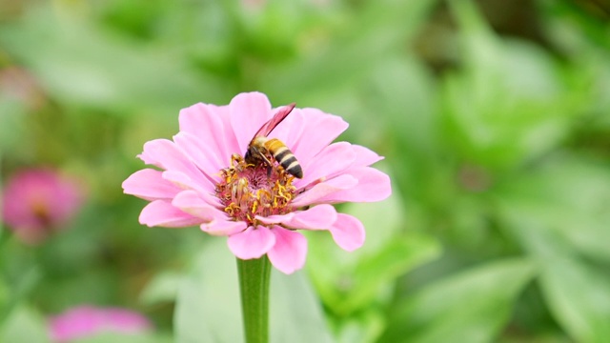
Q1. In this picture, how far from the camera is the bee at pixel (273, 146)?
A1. Around 273 millimeters.

